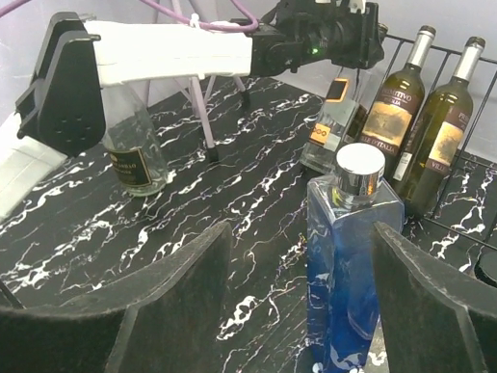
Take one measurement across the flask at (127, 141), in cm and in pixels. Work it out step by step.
True span ≈ 7.8 cm
Edges: (106, 149), (154, 131)
Span in the image = √((154 - 106)² + (149 - 131)²) = 51 px
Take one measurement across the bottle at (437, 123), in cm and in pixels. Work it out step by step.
True span ≈ 7.3 cm
Edges: (419, 115), (462, 134)
Span in the image = √((462 - 419)² + (134 - 115)²) = 47 px
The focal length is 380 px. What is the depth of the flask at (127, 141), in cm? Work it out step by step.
Distance = focal length × true span / span in the image = 380 × 7.8 / 51 = 58.1 cm
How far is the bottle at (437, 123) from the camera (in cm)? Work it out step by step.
Distance = focal length × true span / span in the image = 380 × 7.3 / 47 = 59.0 cm
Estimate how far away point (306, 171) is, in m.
0.72
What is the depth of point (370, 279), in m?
0.32
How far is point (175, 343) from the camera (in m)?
0.09
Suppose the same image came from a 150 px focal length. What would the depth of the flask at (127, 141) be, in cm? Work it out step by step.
Distance = focal length × true span / span in the image = 150 × 7.8 / 51 = 22.9 cm
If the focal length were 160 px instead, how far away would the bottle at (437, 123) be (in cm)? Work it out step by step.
Distance = focal length × true span / span in the image = 160 × 7.3 / 47 = 24.9 cm
